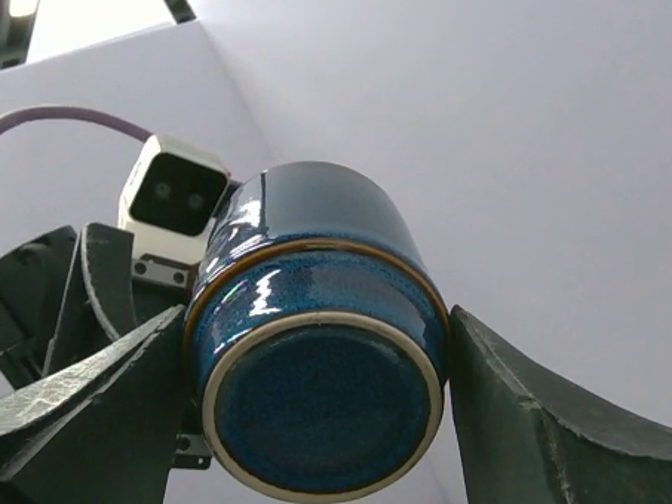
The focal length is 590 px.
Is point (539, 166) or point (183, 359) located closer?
point (183, 359)

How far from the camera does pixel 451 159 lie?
66.4 cm

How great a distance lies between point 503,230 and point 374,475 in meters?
0.555

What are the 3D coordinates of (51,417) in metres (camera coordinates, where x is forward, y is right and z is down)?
(0.081, -0.040, 0.023)

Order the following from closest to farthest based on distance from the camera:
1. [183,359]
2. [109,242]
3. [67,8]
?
1. [183,359]
2. [109,242]
3. [67,8]

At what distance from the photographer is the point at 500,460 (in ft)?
0.318

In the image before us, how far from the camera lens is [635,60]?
47.6 cm

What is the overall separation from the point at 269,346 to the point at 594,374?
2.024 ft

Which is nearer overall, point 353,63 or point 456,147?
point 456,147

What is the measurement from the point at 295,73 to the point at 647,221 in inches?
19.16

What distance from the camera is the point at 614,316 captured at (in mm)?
591

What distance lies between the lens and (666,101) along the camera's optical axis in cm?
47.1

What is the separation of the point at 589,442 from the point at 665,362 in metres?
0.588

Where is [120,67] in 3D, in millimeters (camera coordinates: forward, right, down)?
(814, -301, -258)

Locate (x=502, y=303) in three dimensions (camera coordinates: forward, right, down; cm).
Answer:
(69.9, 19.9, 6.1)

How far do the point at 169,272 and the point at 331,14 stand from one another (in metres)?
0.515

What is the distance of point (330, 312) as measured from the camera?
11.4 cm

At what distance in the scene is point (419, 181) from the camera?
28.18 inches

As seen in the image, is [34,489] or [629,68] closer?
[34,489]

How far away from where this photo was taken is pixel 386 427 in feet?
0.413

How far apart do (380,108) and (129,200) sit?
0.469 metres

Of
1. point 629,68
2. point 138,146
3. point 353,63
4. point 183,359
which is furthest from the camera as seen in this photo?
point 138,146

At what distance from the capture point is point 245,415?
0.400ft
